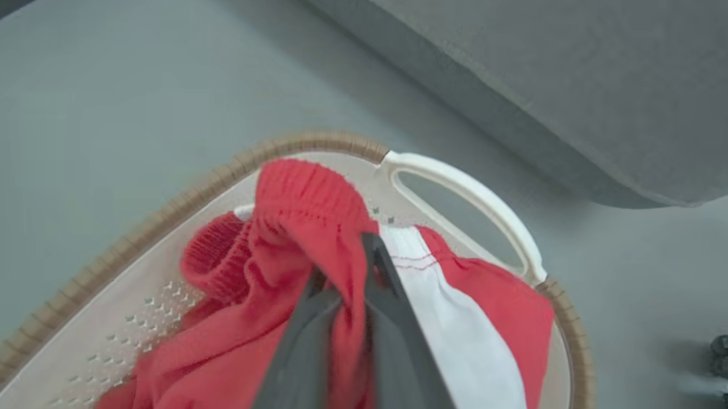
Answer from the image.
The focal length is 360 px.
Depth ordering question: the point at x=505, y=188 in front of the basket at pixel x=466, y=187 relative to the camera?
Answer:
No
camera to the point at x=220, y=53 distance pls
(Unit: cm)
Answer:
Depth: 38.1 centimeters.
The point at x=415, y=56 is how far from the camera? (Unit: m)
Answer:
I'd say 0.332 meters.
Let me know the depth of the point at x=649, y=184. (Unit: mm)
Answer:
Roughly 286 millimeters.
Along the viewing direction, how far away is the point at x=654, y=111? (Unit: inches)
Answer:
Looks like 9.7 inches.
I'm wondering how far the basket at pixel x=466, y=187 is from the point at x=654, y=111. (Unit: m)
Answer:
roughly 0.162 meters
